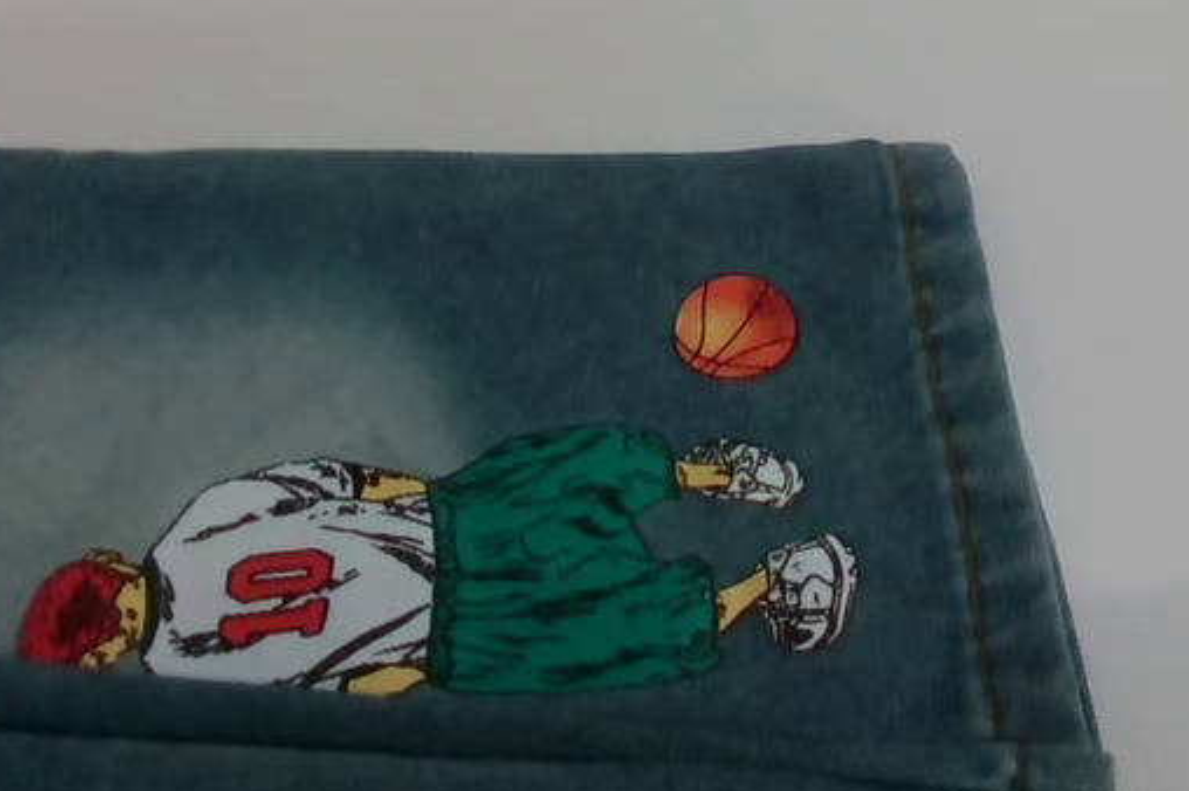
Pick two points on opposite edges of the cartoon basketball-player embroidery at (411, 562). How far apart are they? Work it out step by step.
Actual span ~ 16.1 cm
Edge pixels: (52, 573), (850, 550)
Span in pixels = sqrt((850 - 52)**2 + (573 - 550)**2) = 798 px
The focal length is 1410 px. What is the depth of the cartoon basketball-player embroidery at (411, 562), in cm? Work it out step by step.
Distance = focal length * actual span / span in pixels = 1410 * 16.1 / 798 = 28.4 cm
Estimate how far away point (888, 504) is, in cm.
28.9
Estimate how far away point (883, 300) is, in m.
0.31
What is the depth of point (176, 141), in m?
0.35
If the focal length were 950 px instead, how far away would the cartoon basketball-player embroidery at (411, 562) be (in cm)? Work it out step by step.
Distance = focal length * actual span / span in pixels = 950 * 16.1 / 798 = 19.2 cm
